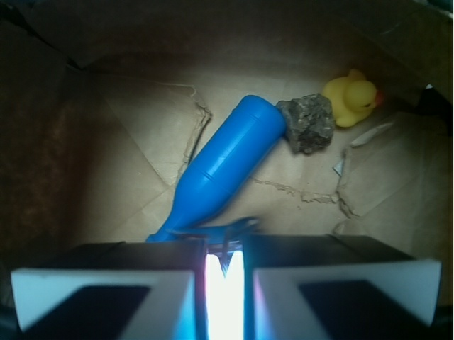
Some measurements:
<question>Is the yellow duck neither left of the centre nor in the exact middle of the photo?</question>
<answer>yes</answer>
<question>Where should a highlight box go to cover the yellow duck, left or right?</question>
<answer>right</answer>
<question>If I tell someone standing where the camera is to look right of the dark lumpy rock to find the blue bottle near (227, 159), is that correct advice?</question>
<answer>no</answer>
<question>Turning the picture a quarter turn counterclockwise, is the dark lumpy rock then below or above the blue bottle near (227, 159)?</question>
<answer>above</answer>
